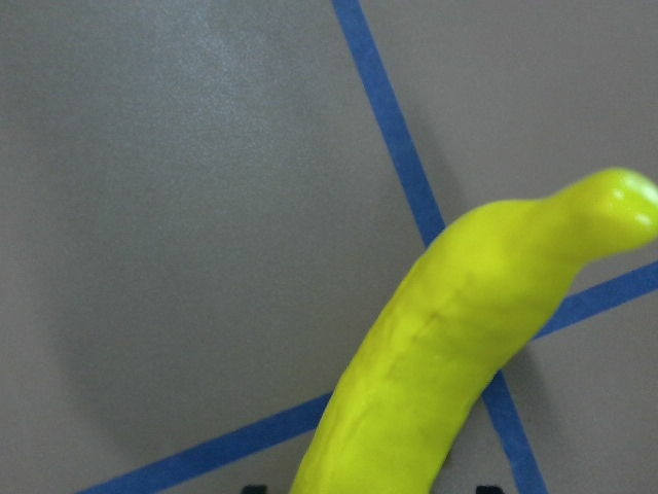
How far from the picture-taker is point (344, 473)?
0.471 ft

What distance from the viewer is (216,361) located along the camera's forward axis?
167 mm

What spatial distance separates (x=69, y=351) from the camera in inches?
6.49

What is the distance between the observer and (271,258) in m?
0.171

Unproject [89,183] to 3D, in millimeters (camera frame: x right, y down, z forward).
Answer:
(-86, -22, 170)

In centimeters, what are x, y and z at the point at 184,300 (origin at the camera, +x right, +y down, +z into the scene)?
(-5.1, 1.9, 16.9)

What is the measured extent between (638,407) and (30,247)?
22.8 cm

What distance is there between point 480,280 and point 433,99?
77 millimetres

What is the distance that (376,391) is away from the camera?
0.144 meters

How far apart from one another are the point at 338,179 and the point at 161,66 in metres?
0.078

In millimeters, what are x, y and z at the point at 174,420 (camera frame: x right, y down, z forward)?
(-54, 61, 165)

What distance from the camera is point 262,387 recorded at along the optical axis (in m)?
0.168

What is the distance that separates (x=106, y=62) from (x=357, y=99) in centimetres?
9.3

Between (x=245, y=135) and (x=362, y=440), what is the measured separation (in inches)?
4.41

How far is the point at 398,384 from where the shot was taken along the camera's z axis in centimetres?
14.4

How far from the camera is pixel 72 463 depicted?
162mm

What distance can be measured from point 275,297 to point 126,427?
0.221 feet

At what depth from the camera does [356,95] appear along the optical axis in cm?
17.8
